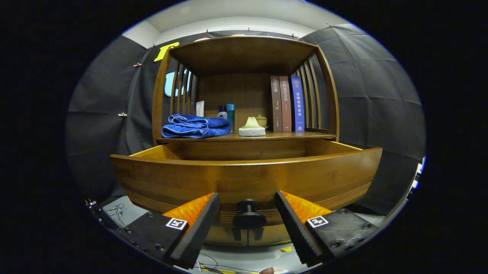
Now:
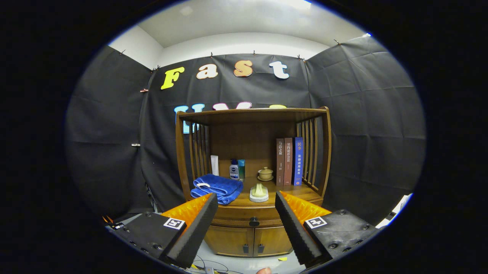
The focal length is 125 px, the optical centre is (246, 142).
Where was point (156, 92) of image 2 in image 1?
[148, 65]
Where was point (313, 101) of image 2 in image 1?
hidden
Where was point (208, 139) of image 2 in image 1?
[195, 89]
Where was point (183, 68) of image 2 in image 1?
[178, 43]
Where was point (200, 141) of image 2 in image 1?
[185, 87]
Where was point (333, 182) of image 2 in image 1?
hidden
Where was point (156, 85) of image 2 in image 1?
[149, 59]
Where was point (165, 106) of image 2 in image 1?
[156, 75]
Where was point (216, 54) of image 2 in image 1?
[212, 30]
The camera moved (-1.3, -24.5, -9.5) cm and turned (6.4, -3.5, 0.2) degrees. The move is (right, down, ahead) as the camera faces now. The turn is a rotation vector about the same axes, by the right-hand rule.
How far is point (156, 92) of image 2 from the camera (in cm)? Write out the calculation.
Match in image 1: (148, 65)
Lens distortion: too large to triangulate
Estimated depth ≈ 103.5 cm
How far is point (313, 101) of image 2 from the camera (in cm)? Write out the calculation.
Match in image 1: hidden, so can't triangulate
Estimated depth ≈ 109.4 cm
